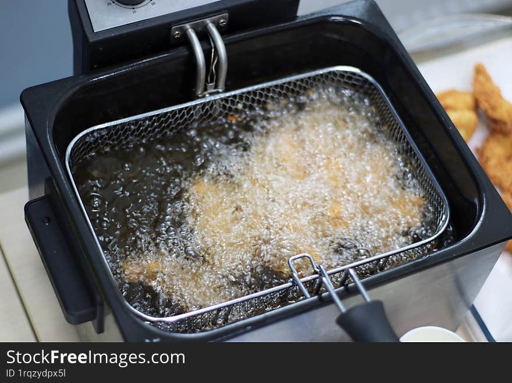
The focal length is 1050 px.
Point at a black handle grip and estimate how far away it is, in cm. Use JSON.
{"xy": [59, 263], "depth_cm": 64.0}
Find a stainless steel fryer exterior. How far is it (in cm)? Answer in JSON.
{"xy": [397, 295], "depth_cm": 64.2}
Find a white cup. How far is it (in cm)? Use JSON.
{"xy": [430, 335], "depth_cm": 67.3}
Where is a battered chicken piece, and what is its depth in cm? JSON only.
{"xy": [460, 111], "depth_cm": 80.4}
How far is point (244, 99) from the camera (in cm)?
71.6
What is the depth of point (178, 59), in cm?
67.6
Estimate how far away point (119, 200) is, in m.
0.676
